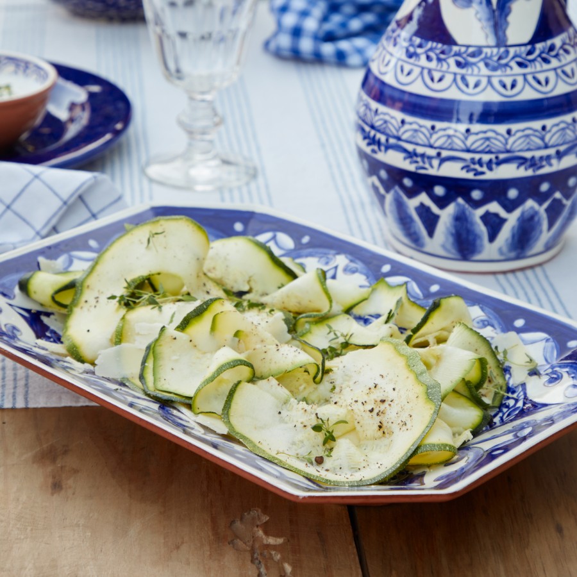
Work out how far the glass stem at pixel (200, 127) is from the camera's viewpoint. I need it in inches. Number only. 36.9
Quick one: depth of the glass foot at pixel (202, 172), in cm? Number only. 93.4
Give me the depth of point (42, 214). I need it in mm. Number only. 808
